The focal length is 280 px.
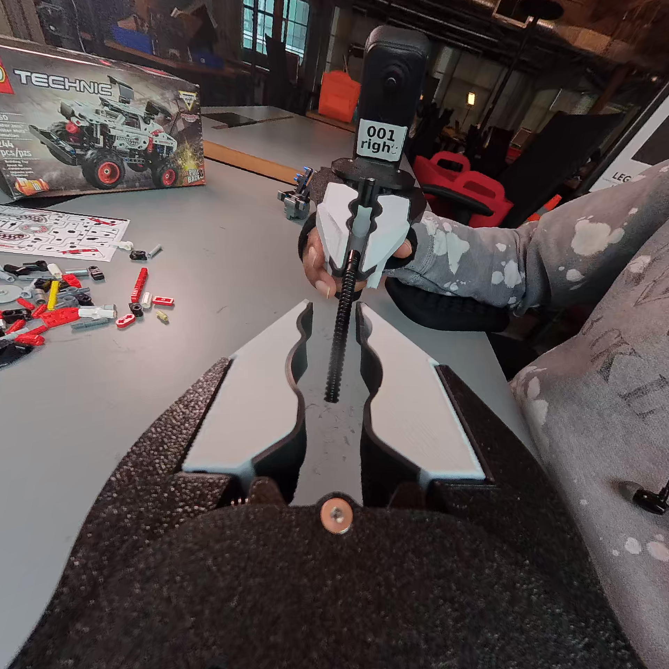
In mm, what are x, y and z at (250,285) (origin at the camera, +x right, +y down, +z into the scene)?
(-99, -57, 329)

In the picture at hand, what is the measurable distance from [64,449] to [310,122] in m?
1.656

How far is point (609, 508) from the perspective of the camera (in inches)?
7.18

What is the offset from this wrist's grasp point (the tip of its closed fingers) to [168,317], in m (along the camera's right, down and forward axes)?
(-0.155, -0.001, 0.109)

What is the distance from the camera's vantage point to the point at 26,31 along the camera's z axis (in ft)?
8.578

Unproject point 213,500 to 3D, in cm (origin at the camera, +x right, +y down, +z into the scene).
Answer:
(-2.5, 3.4, 5.7)

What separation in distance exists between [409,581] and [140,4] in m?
4.079

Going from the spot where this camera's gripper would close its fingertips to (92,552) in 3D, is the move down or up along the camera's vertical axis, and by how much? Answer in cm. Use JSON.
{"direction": "down", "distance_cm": 5.3}

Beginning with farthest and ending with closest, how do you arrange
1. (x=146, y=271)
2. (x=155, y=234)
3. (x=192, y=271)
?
1. (x=155, y=234)
2. (x=192, y=271)
3. (x=146, y=271)

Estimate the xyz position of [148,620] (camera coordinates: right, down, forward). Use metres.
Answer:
(-0.026, 0.041, 0.040)

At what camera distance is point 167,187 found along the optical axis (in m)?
0.465

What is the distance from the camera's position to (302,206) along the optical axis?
18.61 inches

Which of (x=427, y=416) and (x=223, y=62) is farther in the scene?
(x=223, y=62)

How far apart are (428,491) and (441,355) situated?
277 mm

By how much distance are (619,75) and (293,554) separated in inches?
272.83

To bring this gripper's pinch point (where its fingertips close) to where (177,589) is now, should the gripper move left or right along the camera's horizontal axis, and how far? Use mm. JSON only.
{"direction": "left", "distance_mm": 24}

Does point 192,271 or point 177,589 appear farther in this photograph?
point 192,271

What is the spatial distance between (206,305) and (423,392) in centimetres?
26.1

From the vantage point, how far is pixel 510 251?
36.8cm

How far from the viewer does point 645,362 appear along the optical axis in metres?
0.200

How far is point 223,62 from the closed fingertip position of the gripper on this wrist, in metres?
4.271

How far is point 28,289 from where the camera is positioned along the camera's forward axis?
0.775 ft

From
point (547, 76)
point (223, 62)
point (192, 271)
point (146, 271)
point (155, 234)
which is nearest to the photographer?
point (146, 271)

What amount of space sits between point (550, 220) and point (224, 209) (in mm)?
468

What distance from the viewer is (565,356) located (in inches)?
10.71

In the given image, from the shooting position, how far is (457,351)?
1.103 feet

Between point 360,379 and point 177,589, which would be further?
point 360,379
